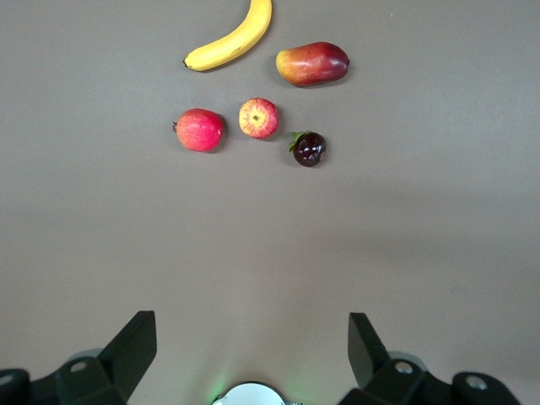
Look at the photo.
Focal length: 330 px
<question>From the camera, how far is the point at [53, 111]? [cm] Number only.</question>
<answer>63.1</answer>
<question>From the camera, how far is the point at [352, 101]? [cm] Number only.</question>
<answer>59.1</answer>
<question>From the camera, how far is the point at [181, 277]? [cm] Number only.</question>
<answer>68.5</answer>
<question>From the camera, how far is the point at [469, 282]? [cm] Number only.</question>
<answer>64.3</answer>
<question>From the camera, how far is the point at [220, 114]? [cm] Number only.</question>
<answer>61.3</answer>
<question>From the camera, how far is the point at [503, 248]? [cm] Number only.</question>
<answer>62.4</answer>
